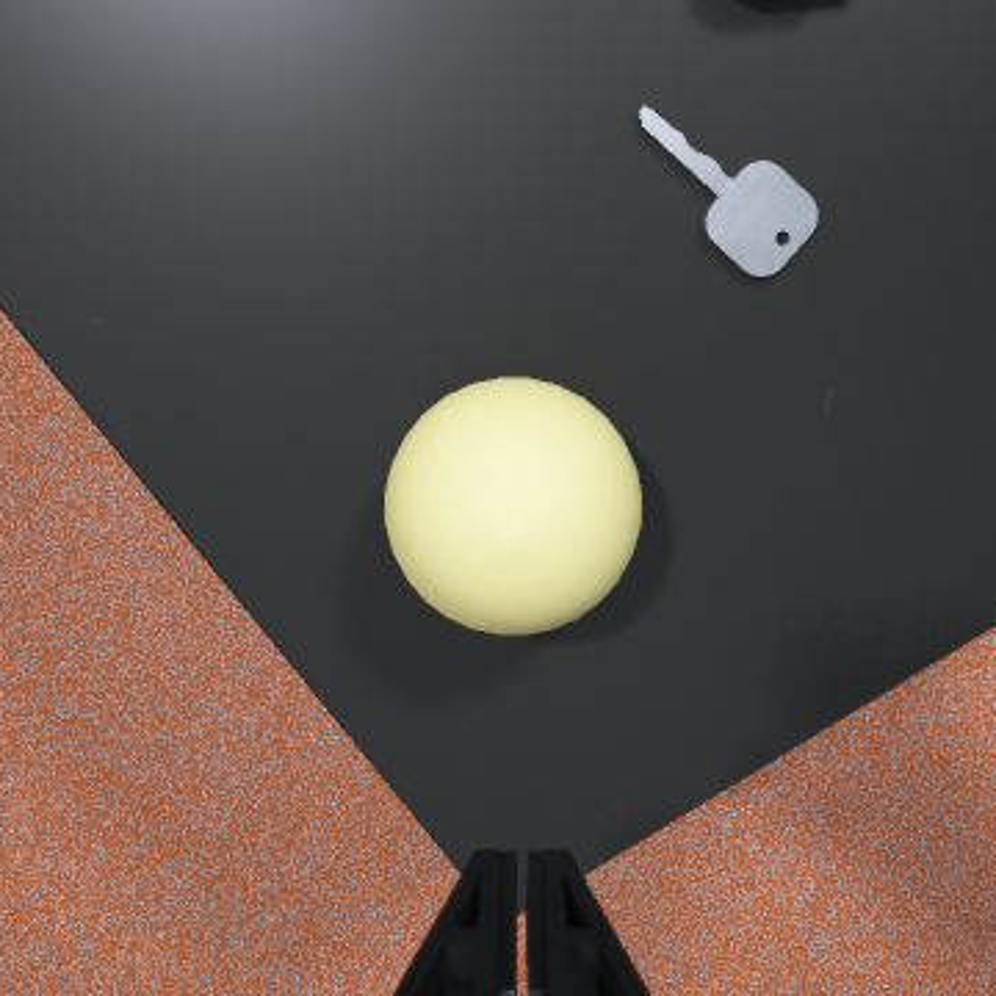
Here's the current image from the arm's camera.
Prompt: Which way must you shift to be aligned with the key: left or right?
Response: Right.

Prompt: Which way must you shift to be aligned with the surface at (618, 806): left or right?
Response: Right.

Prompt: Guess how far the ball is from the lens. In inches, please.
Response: 9.3 inches.

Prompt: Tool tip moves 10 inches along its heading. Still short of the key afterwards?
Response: No.

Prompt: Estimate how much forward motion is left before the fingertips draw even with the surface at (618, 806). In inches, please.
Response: 7.8 inches.

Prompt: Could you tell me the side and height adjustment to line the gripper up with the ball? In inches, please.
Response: 0.1 inches to the left, 0.1 inches up.

